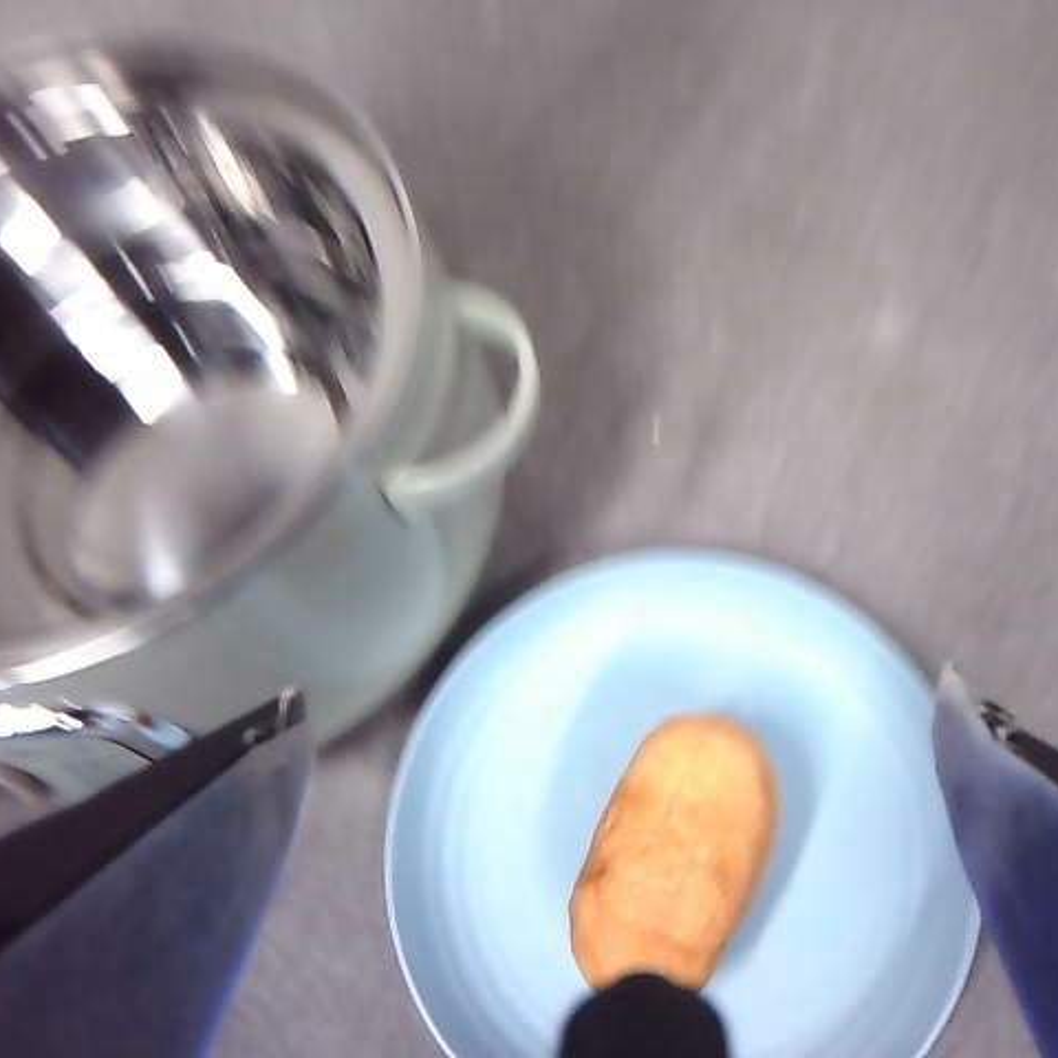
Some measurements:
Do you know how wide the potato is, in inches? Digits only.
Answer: 2.0
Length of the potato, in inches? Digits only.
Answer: 3.2
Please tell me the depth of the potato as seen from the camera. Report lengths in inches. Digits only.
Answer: 11.8
